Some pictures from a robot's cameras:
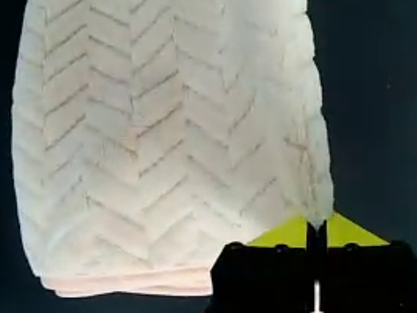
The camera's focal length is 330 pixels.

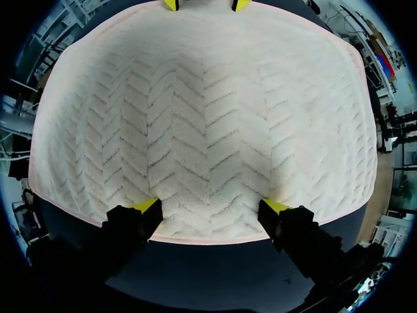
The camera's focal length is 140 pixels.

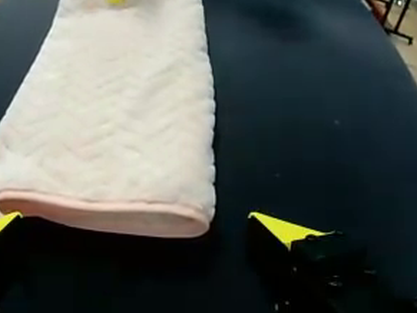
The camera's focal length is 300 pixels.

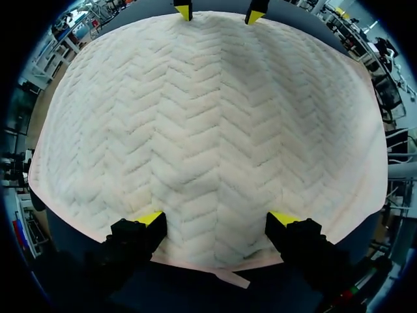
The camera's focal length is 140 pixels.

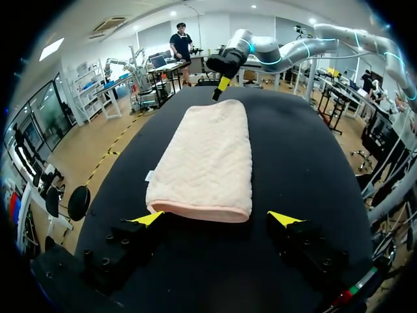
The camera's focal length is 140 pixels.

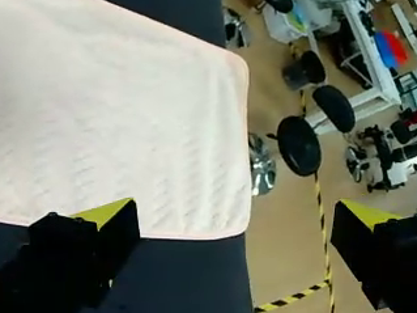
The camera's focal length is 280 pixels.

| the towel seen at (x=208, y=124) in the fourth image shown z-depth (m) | 0.10 |
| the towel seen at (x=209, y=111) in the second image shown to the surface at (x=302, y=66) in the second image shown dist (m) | 0.13 |
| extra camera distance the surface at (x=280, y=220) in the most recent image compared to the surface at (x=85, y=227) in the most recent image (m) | 1.45 |
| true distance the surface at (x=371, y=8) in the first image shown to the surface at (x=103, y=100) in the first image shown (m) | 0.18 |
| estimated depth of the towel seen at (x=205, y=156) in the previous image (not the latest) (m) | 0.27 |
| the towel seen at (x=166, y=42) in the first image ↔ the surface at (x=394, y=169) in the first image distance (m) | 0.15 |
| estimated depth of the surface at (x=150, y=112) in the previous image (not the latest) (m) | 2.09 |
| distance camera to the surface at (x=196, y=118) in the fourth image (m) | 0.10 |
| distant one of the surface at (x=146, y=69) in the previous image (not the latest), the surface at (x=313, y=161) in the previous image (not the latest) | surface at (x=146, y=69) in the previous image (not the latest) |
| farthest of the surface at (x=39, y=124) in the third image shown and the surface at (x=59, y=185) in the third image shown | surface at (x=39, y=124) in the third image shown |
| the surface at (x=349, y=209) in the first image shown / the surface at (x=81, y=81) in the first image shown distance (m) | 0.18 |
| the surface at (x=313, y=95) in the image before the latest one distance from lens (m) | 2.53 |
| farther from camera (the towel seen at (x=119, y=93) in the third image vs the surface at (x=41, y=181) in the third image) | towel seen at (x=119, y=93) in the third image |
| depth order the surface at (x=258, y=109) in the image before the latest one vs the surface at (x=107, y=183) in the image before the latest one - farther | surface at (x=258, y=109) in the image before the latest one |
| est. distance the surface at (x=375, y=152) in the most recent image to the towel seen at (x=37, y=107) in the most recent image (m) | 2.81 |
